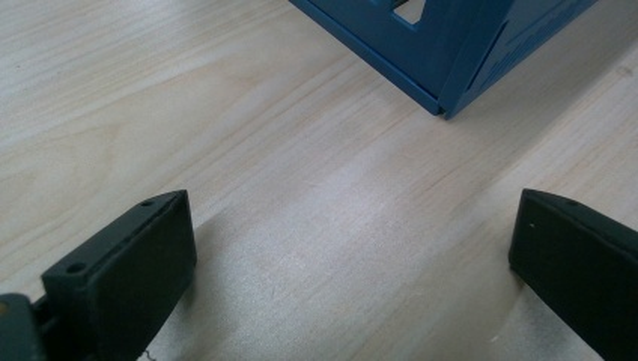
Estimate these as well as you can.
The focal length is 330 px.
Input: How far would I have to move to get from the surface at column 33, row 35 to the surface at column 522, row 277 in a straight line? Tell me briefly.
Output: I'd say 20.7 centimeters.
Input: The surface at column 33, row 35 vs the surface at column 527, row 215, which is nearer the lens? Tell me briefly.
Output: The surface at column 527, row 215 is nearer the lens.
Input: Measure the straight-line distance from the surface at column 438, row 15 to the surface at column 527, row 215. Tell me briefly.
Output: ~6.1 centimeters
Input: Depth reading at the surface at column 249, row 148? Tell me briefly.
Output: Looks like 11.4 centimeters.
Input: Which one is more distant from the lens: the surface at column 501, row 185 or the surface at column 160, row 337? Tell me briefly.
Output: The surface at column 501, row 185 is the farther one.
Input: How far away does the surface at column 438, row 15 sit from the point where this was shot? Tell me briefly.
Output: It's 9.4 centimeters away.
Input: Tell me the distance from the viewpoint to the surface at column 522, row 277. Tell me briefly.
Output: Looks like 8.8 centimeters.
